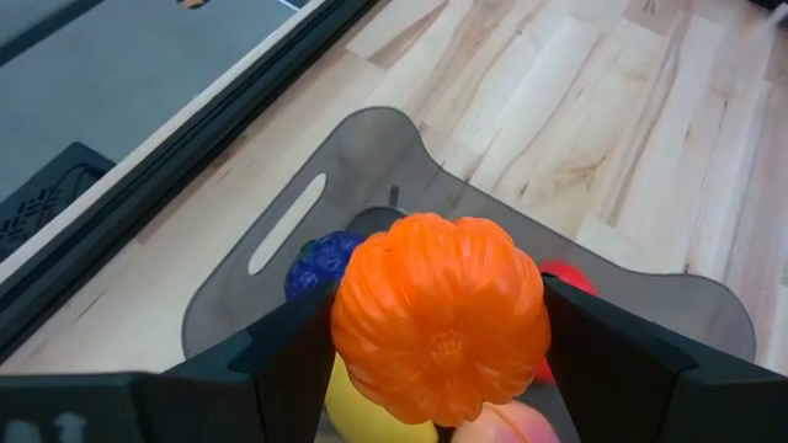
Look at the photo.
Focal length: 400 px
Operator: What's the minimum gripper opening that fits around the round ribbed orange toy fruit? Roughly is fine. Tell me briefly.
Robot: 5 centimeters, roughly.
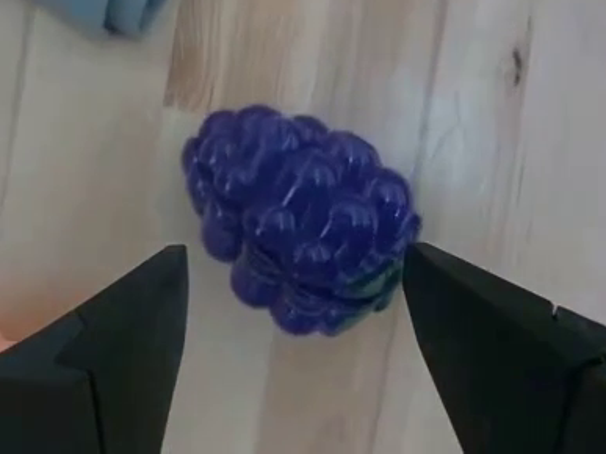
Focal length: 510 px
Operator: What's the minimum gripper opening that fits around the purple grapes? Roughly is fine. Tell me briefly.
Robot: 4 centimeters, roughly.
